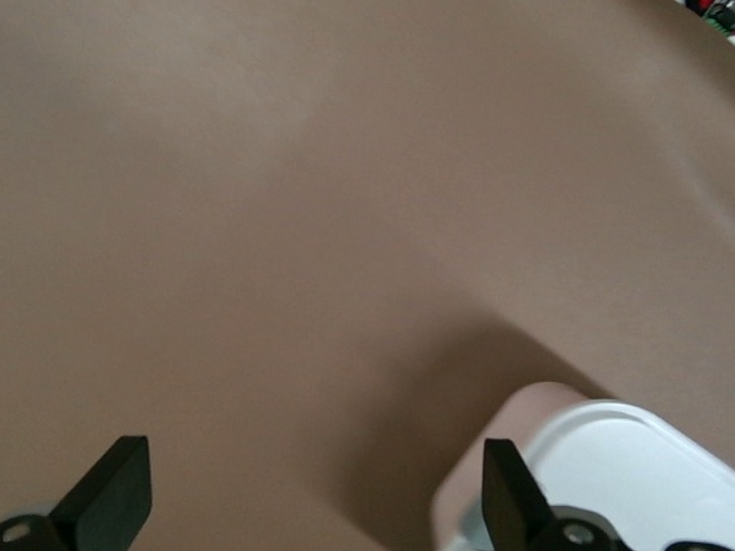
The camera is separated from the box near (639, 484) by 417 mm.
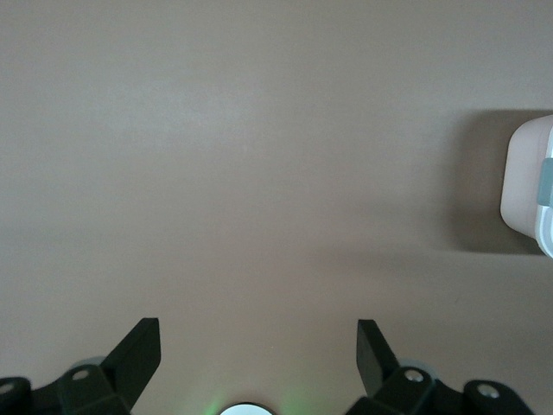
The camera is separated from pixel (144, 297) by 662 mm.
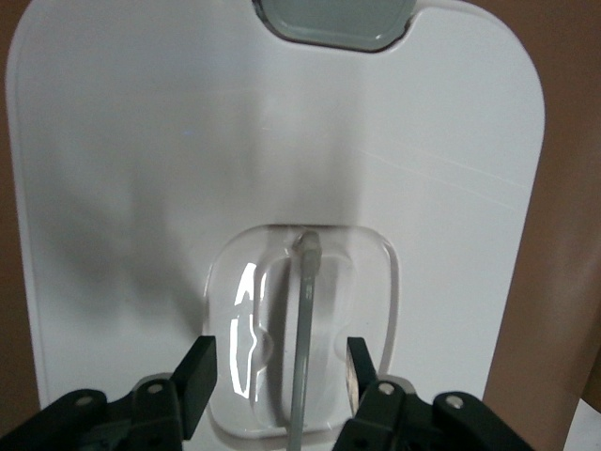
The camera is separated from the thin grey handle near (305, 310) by 161 mm.
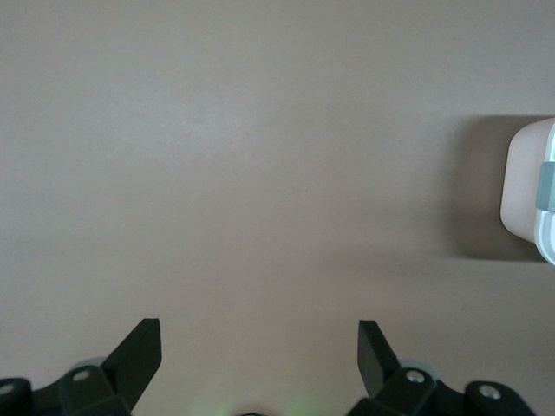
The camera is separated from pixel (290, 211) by 618 mm.
